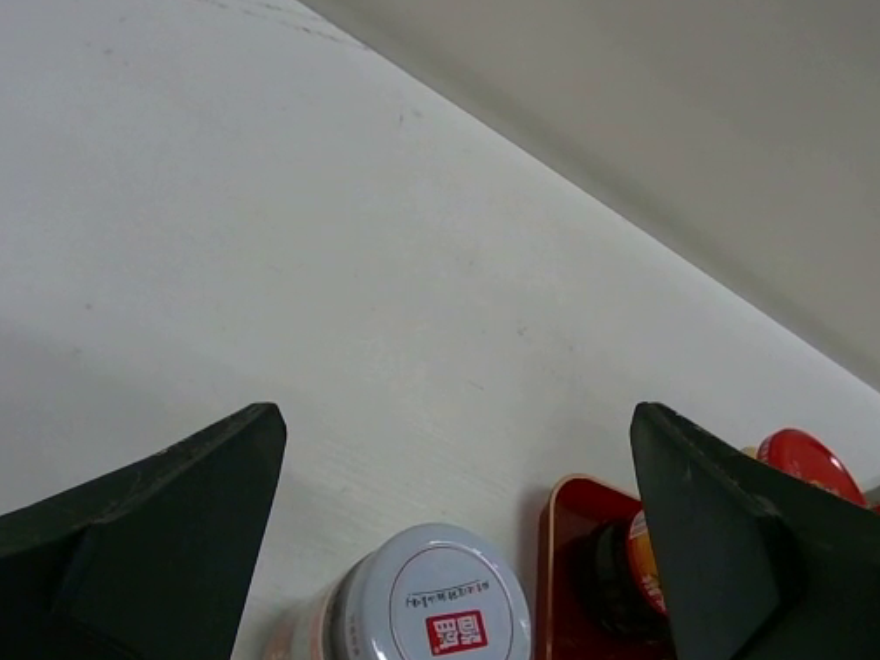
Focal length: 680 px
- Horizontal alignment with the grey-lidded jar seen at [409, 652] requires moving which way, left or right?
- Hmm, left.
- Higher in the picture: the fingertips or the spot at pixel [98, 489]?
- In the picture, the fingertips appear higher than the spot at pixel [98, 489].
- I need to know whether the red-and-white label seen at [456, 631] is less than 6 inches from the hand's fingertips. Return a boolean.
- true
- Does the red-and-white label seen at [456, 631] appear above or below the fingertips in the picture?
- The red-and-white label seen at [456, 631] appears below the fingertips in the picture.
